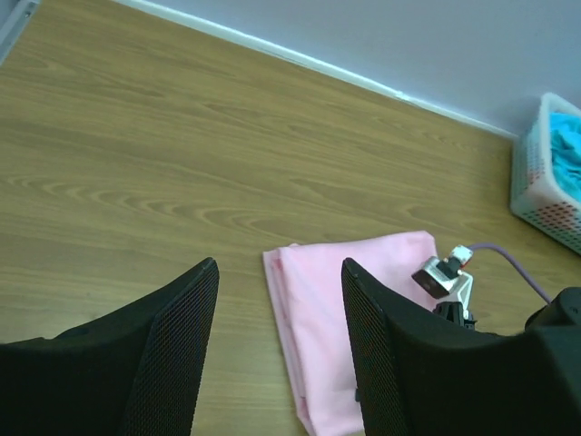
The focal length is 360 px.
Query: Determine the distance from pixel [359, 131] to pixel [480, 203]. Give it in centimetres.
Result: 24.4 cm
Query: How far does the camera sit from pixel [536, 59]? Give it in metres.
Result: 0.611 m
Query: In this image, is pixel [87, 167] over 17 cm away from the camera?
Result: yep
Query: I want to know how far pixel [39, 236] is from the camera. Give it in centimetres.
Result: 34.5 cm
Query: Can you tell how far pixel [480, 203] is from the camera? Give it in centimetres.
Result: 60.5 cm
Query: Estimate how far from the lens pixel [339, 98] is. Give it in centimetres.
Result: 59.2 cm
